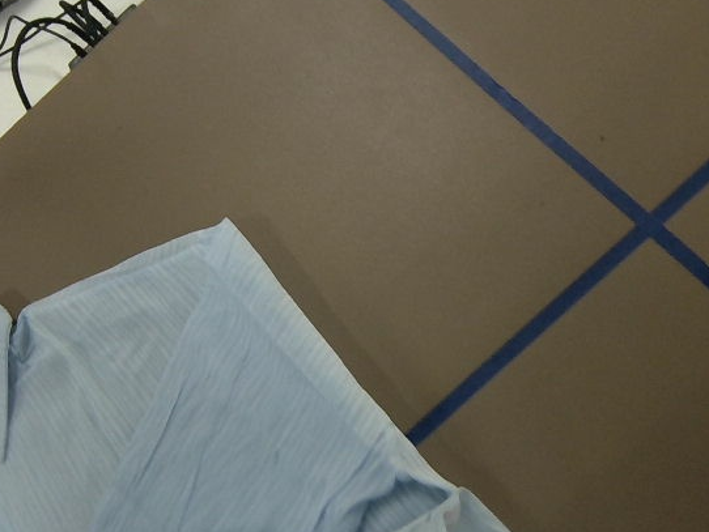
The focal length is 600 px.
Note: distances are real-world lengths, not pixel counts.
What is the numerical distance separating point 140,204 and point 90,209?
0.042 meters

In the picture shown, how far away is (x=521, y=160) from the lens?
383 millimetres

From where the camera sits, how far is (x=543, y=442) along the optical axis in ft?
1.108

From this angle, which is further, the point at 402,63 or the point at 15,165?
the point at 15,165

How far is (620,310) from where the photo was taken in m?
0.345

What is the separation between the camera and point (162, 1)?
1.624ft

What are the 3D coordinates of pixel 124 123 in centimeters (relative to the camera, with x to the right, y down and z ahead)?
(-17.9, -11.1, 47.2)

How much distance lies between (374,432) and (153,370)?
0.161 metres

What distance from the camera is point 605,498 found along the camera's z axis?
32.3 cm

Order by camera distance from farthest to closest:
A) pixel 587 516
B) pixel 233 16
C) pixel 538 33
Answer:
pixel 233 16 > pixel 538 33 > pixel 587 516

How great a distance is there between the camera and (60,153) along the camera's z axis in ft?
1.577

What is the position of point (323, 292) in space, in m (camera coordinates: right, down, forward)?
(-0.020, 0.017, 0.395)

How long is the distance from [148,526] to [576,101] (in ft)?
1.249

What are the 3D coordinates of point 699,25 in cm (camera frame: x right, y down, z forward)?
(21.4, -15.0, 37.5)

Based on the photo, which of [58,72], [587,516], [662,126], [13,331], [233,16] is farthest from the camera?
[58,72]

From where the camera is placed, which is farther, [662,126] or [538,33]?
[538,33]

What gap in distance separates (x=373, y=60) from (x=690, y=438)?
309 millimetres

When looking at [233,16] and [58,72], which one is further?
[58,72]

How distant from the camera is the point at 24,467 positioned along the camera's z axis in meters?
0.415

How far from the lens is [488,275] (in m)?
0.369

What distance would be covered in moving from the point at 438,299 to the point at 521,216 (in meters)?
0.073

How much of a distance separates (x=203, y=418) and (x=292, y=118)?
216 mm

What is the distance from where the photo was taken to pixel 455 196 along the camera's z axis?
38.8 centimetres
